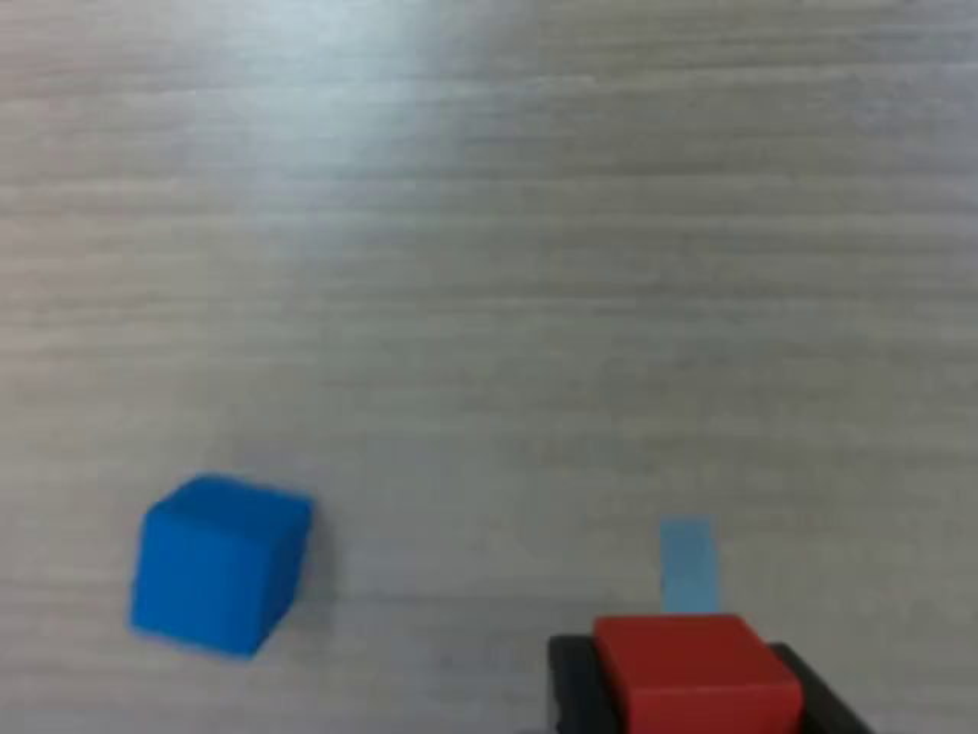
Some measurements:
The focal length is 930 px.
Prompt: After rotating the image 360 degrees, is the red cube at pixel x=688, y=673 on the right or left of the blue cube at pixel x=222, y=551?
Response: right

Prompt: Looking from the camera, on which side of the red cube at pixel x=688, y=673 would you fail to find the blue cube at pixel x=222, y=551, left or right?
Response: right

